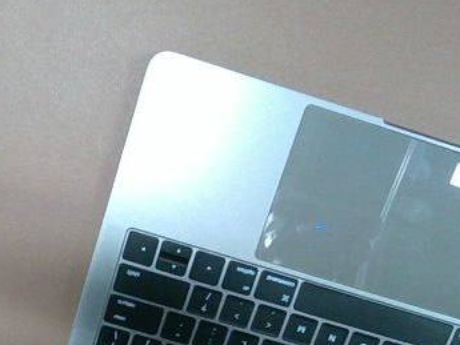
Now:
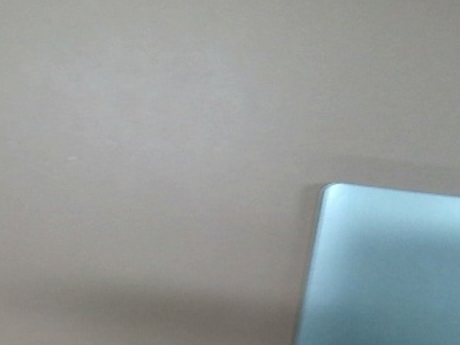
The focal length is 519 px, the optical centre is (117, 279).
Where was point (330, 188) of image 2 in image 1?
[155, 56]
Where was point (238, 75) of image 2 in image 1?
out of view
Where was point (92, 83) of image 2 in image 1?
out of view
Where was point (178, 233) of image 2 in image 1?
out of view
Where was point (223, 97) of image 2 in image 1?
out of view
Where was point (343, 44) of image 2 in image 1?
out of view
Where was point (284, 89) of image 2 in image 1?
out of view
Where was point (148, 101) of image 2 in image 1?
out of view
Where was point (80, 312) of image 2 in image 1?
out of view
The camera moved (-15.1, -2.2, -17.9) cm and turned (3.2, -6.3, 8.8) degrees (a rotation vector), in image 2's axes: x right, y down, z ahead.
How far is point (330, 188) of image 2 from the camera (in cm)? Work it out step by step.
Match in image 1: (155, 56)
Lens distortion: small
With the camera's turn undone = (155, 56) rotated by (-3.2, 6.3, -8.8) degrees = (179, 80)
Shift in x = 179 - 330 = -151 px
Pixels from centre = 179 - 117 = 62 px
Depth = (focal length × move right - pixels from centre × move ahead) / shift = (519 × (-15.1) - 62 × (-17.9)) / (-151) = (-7836.9 - (-1109.8)) / (-151) = -6727.1 / (-151) = 44.6 cm
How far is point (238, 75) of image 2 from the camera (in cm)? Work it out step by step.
Match in image 1: out of view, so can't triangulate
Estimated depth ≈ 43.8 cm
